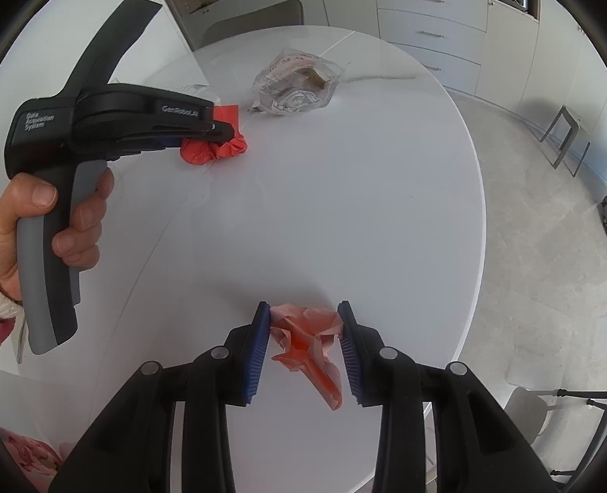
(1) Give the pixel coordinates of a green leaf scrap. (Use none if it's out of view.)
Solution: none
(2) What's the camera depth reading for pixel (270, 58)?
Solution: 0.331m
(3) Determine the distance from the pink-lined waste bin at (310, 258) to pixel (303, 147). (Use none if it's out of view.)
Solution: none
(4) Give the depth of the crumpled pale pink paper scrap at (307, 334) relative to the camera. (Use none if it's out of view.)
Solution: 0.101m
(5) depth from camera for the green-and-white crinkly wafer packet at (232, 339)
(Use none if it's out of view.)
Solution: none
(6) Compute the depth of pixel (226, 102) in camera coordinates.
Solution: 0.275m
